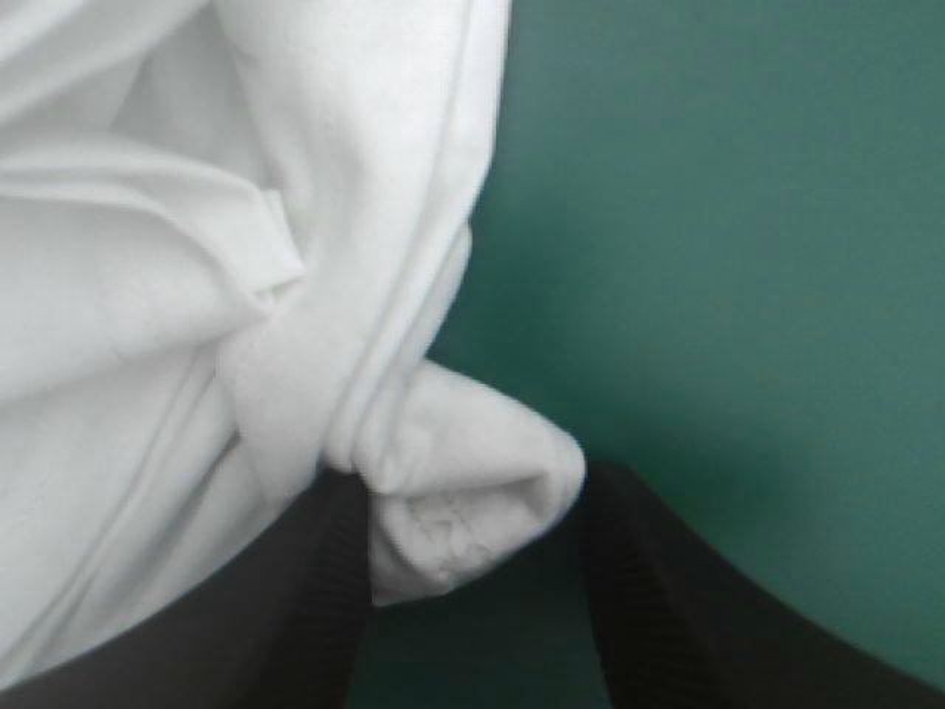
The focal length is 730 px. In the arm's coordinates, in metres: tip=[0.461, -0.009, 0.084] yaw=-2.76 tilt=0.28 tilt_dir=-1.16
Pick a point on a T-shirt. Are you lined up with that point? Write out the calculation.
T-shirt: pixel (473, 489)
Going straight down, the gripper lands at: (478, 512)
Gap right in the image ≈ -0.001 m
Gap up in the image ≈ 0.005 m
Image right, in the arm's axes = (cos(yaw), sin(yaw)) = (cos(-2.76), sin(-2.76)) = (-0.928, -0.372)
Image up, in the arm's axes = (-sin(yaw), cos(yaw)) = (0.372, -0.928)
Move = gap right × image right + gap up × image up = -0.001 × (-0.928, -0.372) + 0.005 × (0.372, -0.928) = (0.003, -0.004) m
Goal = tip + move = (0.461, -0.009) + (0.003, -0.004) = (0.464, -0.013) m
Length of the move = √(0.003² + (-0.004)²) = 0.005 m
Lined up (within 0.02 m)? 0.005 < 0.02, so yes
